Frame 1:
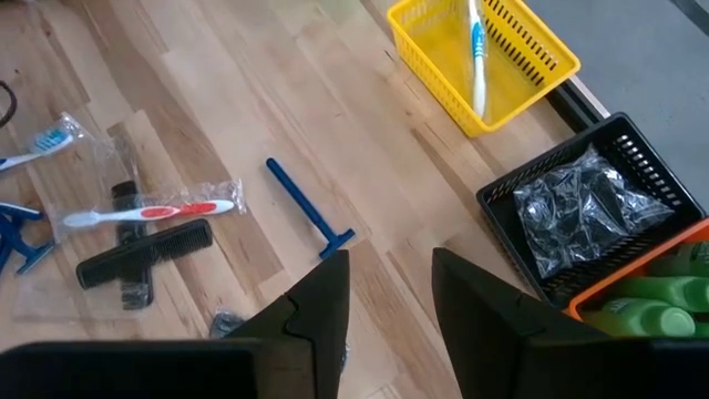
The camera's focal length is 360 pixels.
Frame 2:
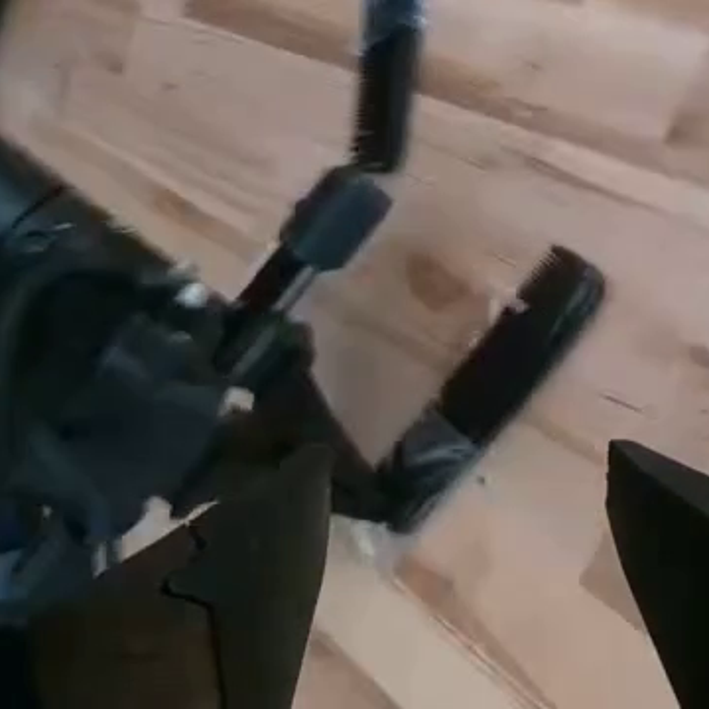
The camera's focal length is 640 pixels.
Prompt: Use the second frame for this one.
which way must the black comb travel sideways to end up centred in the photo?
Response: Left.

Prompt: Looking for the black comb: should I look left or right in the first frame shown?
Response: Left.

